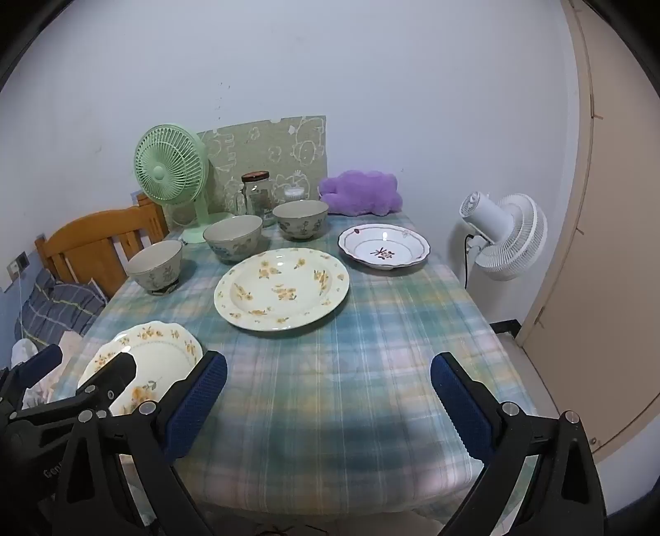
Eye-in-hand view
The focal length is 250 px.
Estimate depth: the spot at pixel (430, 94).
556 millimeters
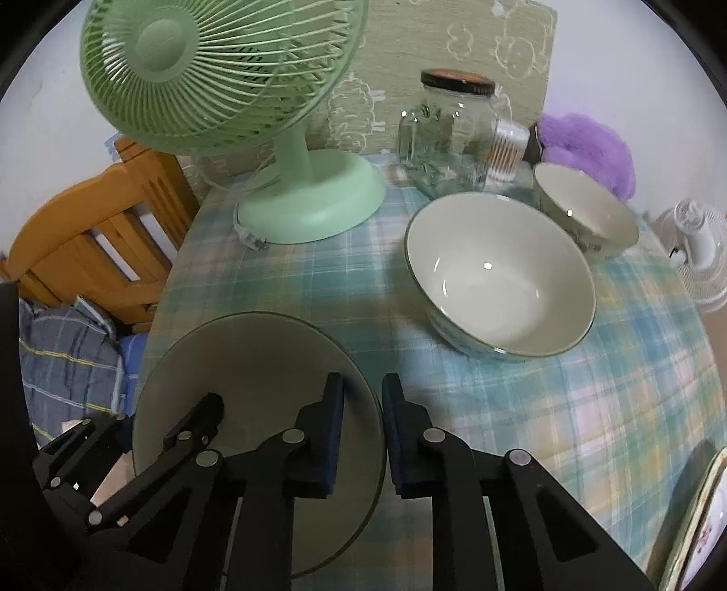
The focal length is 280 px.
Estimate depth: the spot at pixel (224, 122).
130 millimeters
